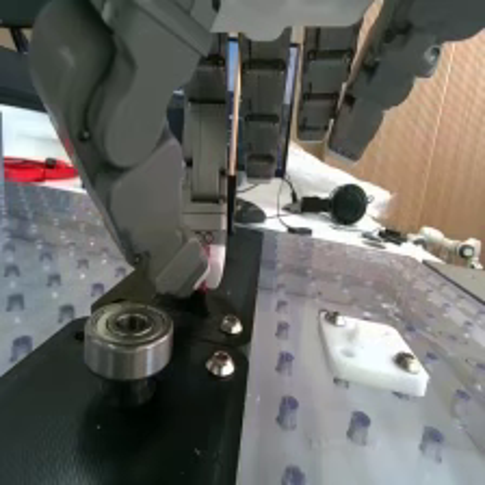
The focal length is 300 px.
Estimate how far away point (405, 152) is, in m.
2.419
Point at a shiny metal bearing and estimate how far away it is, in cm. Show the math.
Position in the image: (128, 343)
Edge pixels: (85, 341), (172, 341)
Span in the image = 172 - 85 = 87 px
Physical span ~ 2.2 cm
Distance from the camera = focal length * physical span / span in the image = 300 * 2.2 / 87 = 7.6 cm
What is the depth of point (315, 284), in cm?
21.5
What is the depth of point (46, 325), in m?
0.122
